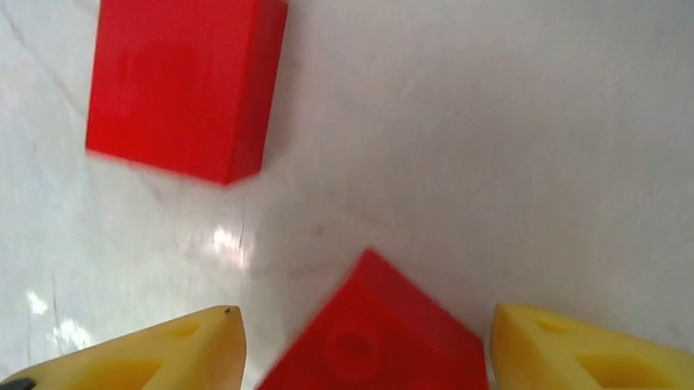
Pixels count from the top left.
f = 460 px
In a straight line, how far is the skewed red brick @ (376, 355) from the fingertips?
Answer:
The gap is 1.7 cm.
